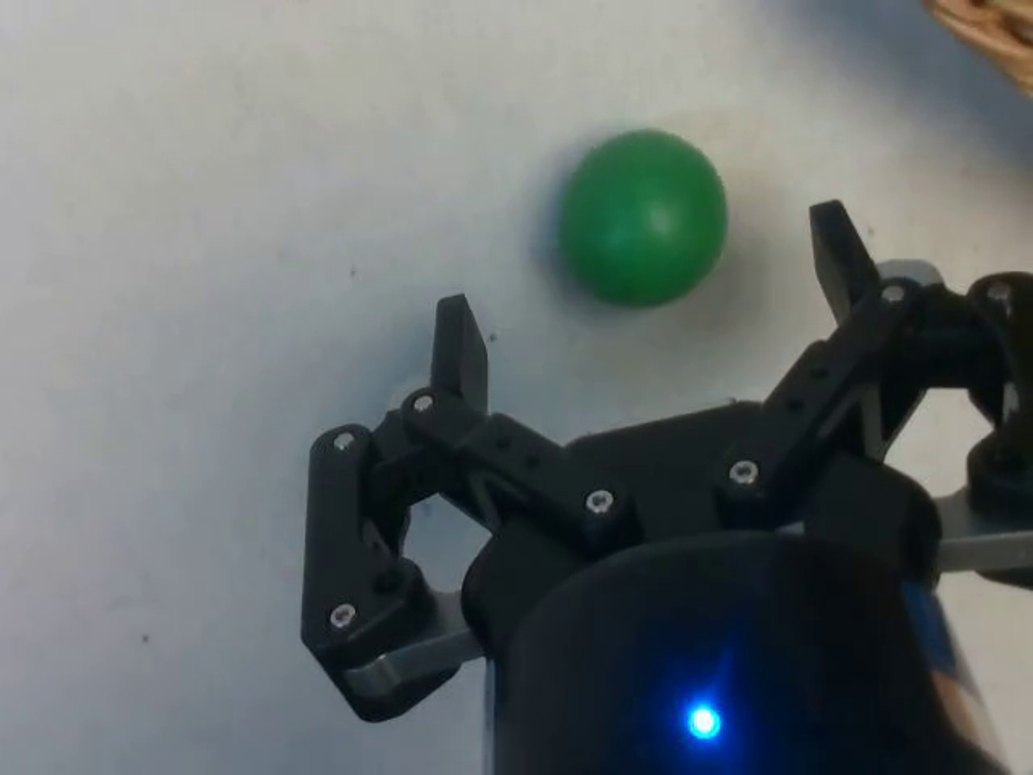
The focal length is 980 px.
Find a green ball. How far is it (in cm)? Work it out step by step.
Pixel: (643, 213)
Edges: (644, 131), (644, 305)
Size in the image = 305 - 131 = 174 px
True size ~ 4.3 cm
Distance = focal length * true size / size in the image = 980 * 4.3 / 174 = 24.2 cm
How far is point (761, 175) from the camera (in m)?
0.269
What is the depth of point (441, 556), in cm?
33.2
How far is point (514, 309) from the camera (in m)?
0.286
